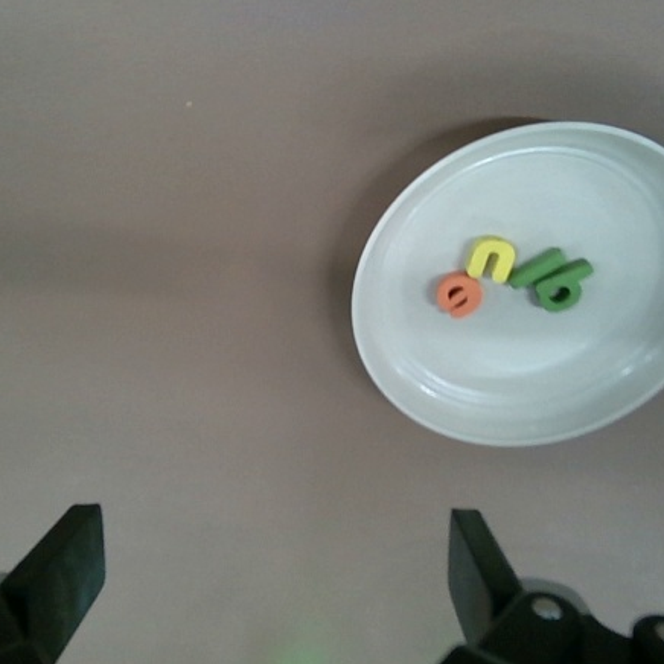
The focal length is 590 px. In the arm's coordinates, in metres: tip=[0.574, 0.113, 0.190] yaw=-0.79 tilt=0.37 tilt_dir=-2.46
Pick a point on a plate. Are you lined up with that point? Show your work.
Plate: at (515, 373)
Going straight down, the gripper lands at: (309, 253)
Gap right in the picture ≈ 0.126 m
Gap up in the picture ≈ -0.080 m
Picture right, in the arm's axes = (cos(yaw), sin(yaw)) = (cos(-0.79), sin(-0.79)) = (0.704, -0.710)
Picture up, in the arm's axes = (-sin(yaw), cos(yaw)) = (0.710, 0.704)
Move = gap right × picture right + gap up × picture up = 0.126 × (0.704, -0.710) + (-0.080) × (0.710, 0.704) = (0.032, -0.146) m
New position = tip + move = (0.574, 0.113) + (0.032, -0.146) = (0.606, -0.033) m
Length of the move = √(0.032² + (-0.146)²) = 0.149 m
Lined up (within 0.02 m)? 0.149 ≥ 0.02, so no
